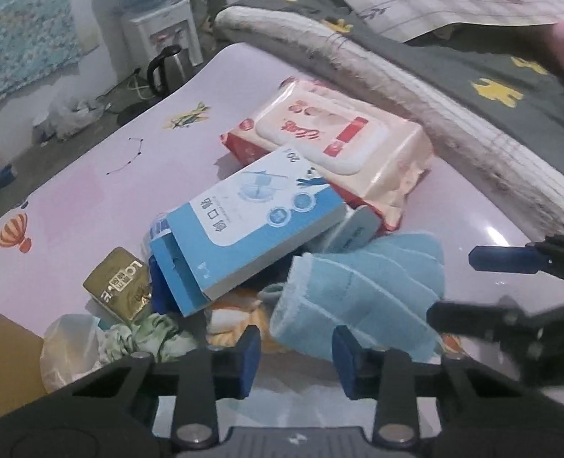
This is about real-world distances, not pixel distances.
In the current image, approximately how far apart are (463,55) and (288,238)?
0.45 metres

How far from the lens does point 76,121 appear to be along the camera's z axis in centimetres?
131.1

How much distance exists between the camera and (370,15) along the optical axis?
0.48 meters

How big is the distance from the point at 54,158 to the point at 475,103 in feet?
5.08

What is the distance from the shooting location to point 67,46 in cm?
120.0

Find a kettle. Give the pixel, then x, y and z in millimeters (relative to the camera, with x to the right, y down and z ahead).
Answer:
[167,64], at (-472, -681, 1248)

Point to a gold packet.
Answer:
(121, 285)

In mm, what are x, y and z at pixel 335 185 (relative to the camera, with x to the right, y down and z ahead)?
(44, -36, 282)

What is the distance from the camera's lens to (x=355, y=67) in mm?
383

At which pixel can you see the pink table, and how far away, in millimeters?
[109,179], 400 millimeters

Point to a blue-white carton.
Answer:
[247, 225]

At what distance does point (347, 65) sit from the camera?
1.278ft

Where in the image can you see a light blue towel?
(362,294)

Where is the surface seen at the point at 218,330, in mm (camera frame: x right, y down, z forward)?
(-43, 69, 224)

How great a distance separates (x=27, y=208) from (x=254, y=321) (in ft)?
1.32

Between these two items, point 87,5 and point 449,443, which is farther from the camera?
point 87,5

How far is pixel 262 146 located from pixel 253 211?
10.6 cm

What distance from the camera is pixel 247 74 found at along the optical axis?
469mm

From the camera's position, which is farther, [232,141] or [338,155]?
[232,141]

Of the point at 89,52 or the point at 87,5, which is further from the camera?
the point at 89,52

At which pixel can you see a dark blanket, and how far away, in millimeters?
[500, 92], 375 millimeters

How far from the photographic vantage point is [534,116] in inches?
13.65

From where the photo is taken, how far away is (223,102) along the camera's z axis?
45.5 cm
